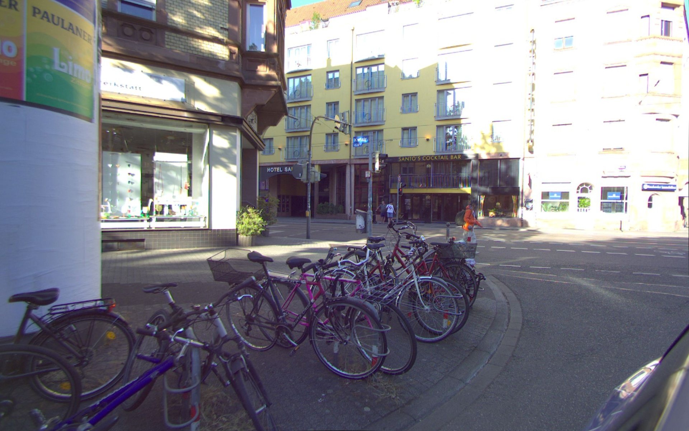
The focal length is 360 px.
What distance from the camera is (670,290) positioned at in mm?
6301

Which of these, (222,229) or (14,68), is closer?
(14,68)

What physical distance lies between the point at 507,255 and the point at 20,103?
10.8 metres

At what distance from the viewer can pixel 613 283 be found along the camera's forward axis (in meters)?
6.78

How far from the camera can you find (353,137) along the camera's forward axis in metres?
11.0

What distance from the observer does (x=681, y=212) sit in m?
25.7

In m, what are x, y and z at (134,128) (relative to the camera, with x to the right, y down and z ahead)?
(-6.36, -2.46, 11.00)

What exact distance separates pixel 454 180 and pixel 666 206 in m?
13.6

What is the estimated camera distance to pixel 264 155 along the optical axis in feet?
115

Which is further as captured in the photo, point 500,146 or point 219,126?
point 500,146

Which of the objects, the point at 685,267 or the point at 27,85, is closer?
the point at 27,85

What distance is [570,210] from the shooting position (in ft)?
82.4

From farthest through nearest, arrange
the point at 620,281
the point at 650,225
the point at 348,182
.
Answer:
the point at 348,182 > the point at 650,225 > the point at 620,281

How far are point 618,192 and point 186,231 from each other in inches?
1070

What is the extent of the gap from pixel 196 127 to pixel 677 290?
10.9m

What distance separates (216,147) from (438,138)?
72.4ft

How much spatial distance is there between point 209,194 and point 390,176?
72.8 ft

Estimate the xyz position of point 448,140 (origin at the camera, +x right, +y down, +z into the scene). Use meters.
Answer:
(8.40, -5.26, 27.67)

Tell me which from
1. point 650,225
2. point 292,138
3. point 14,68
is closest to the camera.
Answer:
point 14,68

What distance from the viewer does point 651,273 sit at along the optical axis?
25.8 ft

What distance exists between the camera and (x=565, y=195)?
97.7 ft

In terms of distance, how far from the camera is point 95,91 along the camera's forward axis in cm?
338

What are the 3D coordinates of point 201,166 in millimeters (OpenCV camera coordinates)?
(-3999, -1257, 10263)
